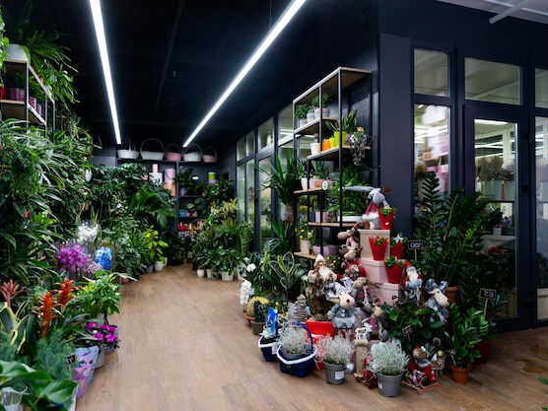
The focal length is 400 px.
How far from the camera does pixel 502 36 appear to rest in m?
4.05

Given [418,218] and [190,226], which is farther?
[190,226]

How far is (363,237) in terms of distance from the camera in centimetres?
337

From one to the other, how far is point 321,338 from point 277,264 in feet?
4.61

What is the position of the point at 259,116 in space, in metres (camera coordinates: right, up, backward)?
(-0.26, 1.60, -7.14)

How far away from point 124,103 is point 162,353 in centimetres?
611

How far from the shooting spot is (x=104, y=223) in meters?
7.13

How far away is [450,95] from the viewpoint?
3.88 meters

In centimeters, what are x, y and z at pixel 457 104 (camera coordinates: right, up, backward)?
(182, 100, -387)

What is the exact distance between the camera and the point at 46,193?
3179mm

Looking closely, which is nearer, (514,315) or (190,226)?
(514,315)

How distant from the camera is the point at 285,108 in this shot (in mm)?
6068

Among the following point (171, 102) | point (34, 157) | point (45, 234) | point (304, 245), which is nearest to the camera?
point (34, 157)

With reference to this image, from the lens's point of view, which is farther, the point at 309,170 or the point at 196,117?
the point at 196,117

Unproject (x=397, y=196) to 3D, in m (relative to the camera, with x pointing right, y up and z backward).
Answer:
(1.14, 0.08, -3.61)

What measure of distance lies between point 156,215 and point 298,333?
5953 mm

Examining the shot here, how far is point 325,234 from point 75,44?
402 centimetres

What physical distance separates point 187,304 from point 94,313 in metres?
2.10

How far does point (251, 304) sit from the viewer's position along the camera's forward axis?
4050 mm

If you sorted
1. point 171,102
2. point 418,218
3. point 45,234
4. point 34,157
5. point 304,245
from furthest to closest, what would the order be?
point 171,102, point 304,245, point 418,218, point 45,234, point 34,157

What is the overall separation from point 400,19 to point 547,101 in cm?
199

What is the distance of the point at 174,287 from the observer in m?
6.33

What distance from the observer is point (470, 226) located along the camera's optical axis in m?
3.23
